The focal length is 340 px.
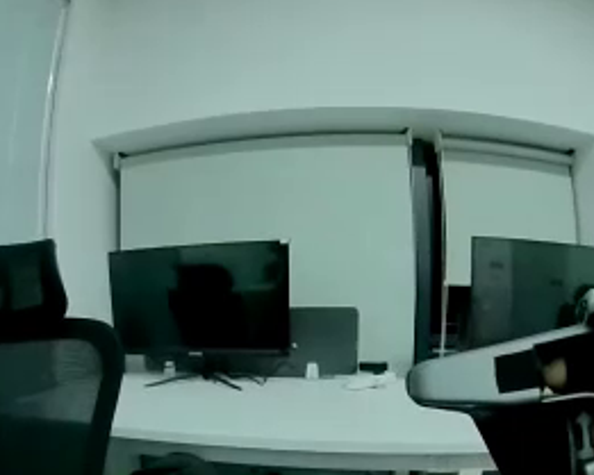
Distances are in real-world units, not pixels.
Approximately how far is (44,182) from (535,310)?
1.779 meters

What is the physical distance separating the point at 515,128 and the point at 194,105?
1.402 meters

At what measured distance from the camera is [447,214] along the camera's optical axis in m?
1.593

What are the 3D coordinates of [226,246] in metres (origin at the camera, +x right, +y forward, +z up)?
(-0.228, 1.132, -0.024)

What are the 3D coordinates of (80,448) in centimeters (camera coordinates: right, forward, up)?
(-34.8, 41.1, -32.2)

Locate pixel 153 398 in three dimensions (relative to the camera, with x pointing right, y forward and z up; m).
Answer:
(-0.409, 0.851, -0.447)

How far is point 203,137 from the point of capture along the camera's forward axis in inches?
63.55

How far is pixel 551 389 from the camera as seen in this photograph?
14.2cm

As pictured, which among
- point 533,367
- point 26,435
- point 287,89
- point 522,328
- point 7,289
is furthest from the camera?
point 287,89

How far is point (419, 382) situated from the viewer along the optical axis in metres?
0.184

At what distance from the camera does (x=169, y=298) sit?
1111mm

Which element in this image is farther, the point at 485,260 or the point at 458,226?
the point at 458,226

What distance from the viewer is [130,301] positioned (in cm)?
111.2

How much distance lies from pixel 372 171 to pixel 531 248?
0.741 m

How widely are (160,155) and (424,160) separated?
48.77 inches

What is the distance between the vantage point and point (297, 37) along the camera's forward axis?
1560 millimetres

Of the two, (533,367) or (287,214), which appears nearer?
(533,367)

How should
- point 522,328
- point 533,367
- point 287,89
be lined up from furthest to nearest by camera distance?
point 287,89
point 522,328
point 533,367

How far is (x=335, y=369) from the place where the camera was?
46.74 inches

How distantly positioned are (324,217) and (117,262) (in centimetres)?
87.3

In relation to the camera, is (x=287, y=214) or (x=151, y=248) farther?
(x=287, y=214)

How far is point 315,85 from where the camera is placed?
1.499m

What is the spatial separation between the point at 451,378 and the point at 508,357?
1.27 inches
